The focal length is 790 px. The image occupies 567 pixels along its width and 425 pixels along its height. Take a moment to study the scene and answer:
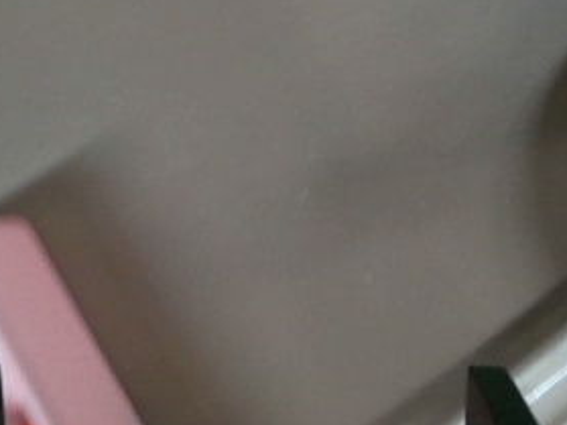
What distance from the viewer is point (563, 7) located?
1.257ft

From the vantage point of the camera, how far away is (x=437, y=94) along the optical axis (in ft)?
1.282

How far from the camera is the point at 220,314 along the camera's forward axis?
1.323ft

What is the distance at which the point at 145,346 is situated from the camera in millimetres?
407

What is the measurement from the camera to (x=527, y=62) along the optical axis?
386 millimetres

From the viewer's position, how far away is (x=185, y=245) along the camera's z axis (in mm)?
401

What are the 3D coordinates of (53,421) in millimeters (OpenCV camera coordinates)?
(-90, 81, 319)

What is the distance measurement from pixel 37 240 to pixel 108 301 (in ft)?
0.156

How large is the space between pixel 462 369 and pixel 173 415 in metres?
0.146

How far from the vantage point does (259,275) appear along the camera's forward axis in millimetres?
401

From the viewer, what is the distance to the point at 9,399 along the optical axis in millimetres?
385

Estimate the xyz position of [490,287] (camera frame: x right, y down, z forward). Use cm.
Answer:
(10.3, 3.6, 39.7)

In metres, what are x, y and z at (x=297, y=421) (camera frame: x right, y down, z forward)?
(0.007, 0.103, 0.406)

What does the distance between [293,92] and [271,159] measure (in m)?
0.036

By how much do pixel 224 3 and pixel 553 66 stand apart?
0.552ft

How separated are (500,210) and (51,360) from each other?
0.728 feet

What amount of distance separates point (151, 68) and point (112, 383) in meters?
0.157

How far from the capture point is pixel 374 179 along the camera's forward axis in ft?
1.297
